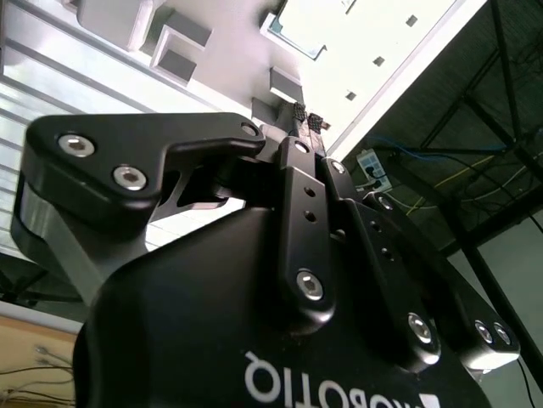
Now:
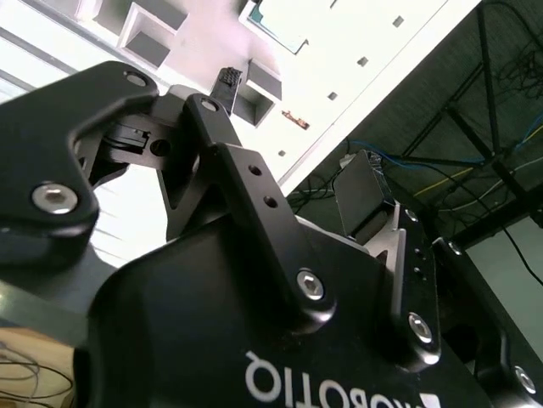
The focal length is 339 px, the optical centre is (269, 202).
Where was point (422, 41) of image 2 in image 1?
[436, 37]
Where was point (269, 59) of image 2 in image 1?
[289, 66]
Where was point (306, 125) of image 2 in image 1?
[327, 125]
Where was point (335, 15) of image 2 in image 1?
[352, 20]
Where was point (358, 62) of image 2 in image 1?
[374, 61]
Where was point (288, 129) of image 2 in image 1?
hidden
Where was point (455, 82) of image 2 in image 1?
[470, 70]
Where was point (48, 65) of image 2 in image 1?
[86, 86]
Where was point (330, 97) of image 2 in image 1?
[348, 97]
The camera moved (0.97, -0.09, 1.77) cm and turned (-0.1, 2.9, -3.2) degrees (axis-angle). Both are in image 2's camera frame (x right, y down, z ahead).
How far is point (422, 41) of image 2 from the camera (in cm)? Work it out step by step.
Match in image 1: (436, 37)
Lens distortion: small
With the camera's turn undone = (436, 37) rotated by (0.1, -2.9, 3.2) degrees = (424, 49)
Parallax in y = 49 - 41 = 8 px, too small to triangulate
Depth ≈ 28.2 cm
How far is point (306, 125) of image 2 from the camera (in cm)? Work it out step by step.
Match in image 1: (327, 125)
Lens distortion: small
With the camera's turn undone = (327, 125) rotated by (0.1, -2.9, 3.2) degrees = (314, 128)
Parallax in x = 314 - 306 = 8 px, too small to triangulate
Depth ≈ 34.1 cm
